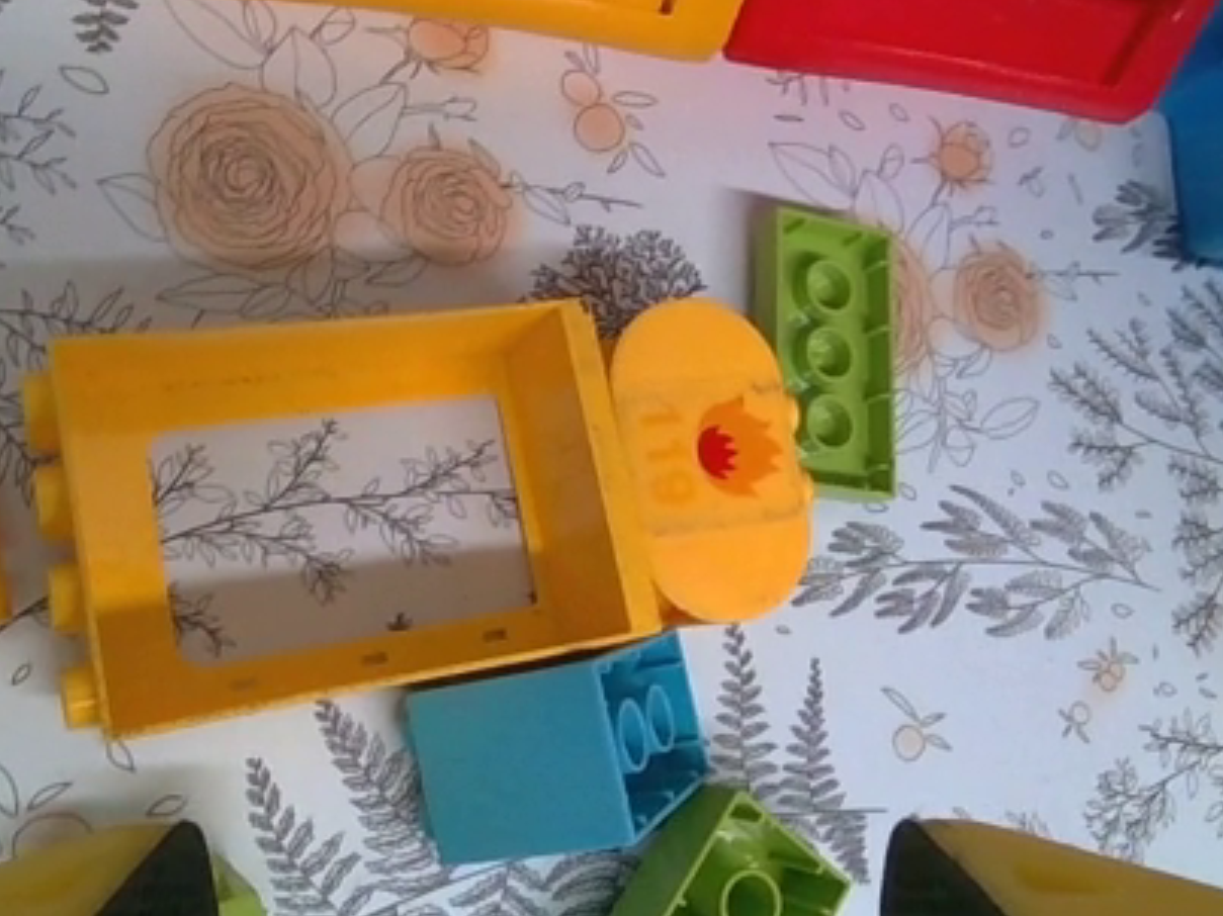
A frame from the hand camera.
Measuring distance in pixels from the image's bottom edge, which of the green flat brick seen at x=830, y=347 or the blue block seen at x=553, y=747 is closer?
=> the blue block
After turning the image 90 degrees counterclockwise, is the green flat brick seen at x=830, y=347 below or above the blue block seen at x=553, y=747?
=> above
Suppose the green flat brick seen at x=830, y=347 got nudged directly away from the blue block seen at x=553, y=747. Would it move to the left or right in the image?
=> right
